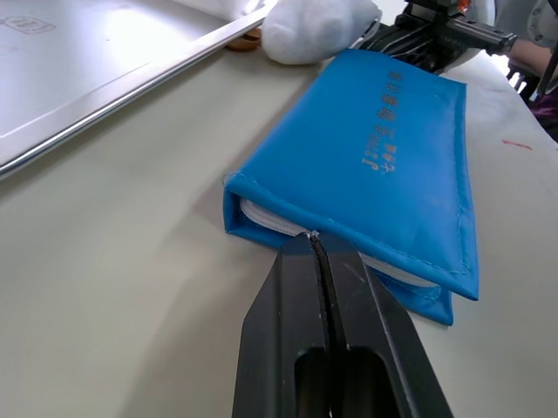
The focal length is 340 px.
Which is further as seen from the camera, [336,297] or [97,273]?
[97,273]

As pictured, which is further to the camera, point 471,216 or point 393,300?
point 471,216

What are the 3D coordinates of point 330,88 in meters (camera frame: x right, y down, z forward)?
(0.025, -0.060, 0.172)

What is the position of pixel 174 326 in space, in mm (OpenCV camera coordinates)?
(-28, 31, 89)

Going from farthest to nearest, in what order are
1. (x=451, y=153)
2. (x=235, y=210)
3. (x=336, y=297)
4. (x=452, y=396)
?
(x=451, y=153), (x=235, y=210), (x=452, y=396), (x=336, y=297)

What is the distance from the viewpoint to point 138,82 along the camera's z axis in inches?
5.86

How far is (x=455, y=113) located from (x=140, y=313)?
0.582 ft

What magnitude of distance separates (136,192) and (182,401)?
0.07m

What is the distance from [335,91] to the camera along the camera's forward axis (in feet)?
0.56

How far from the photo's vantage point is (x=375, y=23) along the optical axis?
21.6cm

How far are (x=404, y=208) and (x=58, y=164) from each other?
11.9 cm

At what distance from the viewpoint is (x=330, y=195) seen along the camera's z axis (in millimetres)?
108

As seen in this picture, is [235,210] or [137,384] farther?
[235,210]

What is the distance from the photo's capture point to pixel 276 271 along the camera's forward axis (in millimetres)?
74

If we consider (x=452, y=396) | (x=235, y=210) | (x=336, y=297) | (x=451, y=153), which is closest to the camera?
(x=336, y=297)

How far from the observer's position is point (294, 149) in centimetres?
12.4

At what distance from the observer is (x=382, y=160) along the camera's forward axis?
131mm

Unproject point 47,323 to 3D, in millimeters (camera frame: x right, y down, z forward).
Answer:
(-58, 29, 83)

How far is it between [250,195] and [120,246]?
42 mm

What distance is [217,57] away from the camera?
0.700ft

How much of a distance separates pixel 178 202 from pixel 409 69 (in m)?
0.17

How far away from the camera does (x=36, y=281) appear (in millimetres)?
90

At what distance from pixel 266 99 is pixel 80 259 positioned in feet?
0.42
